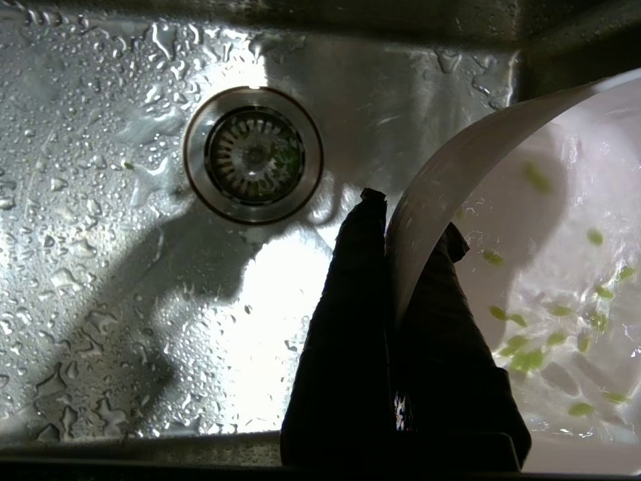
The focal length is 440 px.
What's the z-distance of the surface at (117, 349) from the camera? (Unit: millimeters) Roughly is fine. Number only.
Answer: 413
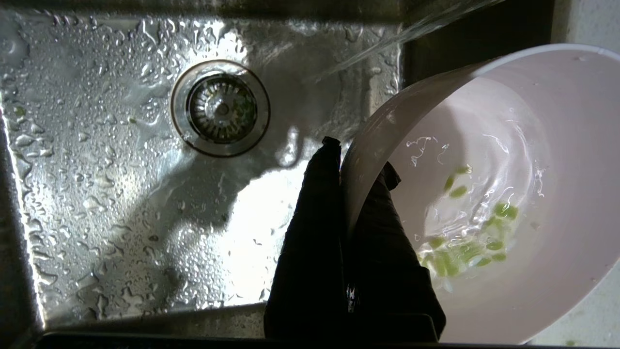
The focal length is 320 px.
What's the z-distance of the drain located at (220, 107) from the camera? (Unit: millimeters) Roughly is fine. Number only.
Answer: 409
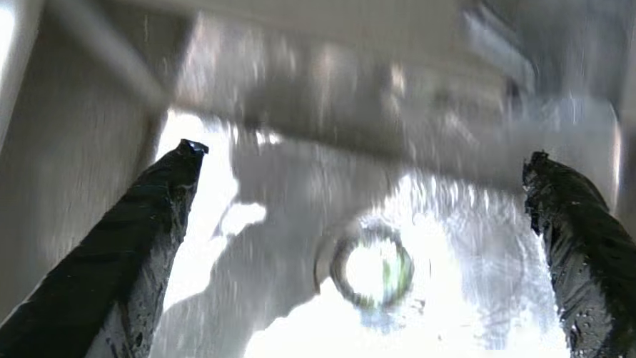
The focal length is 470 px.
What's the z-distance of the drain located at (371, 266) from the camera? (Unit: millimeters) Roughly is fine. Number only.
Answer: 476
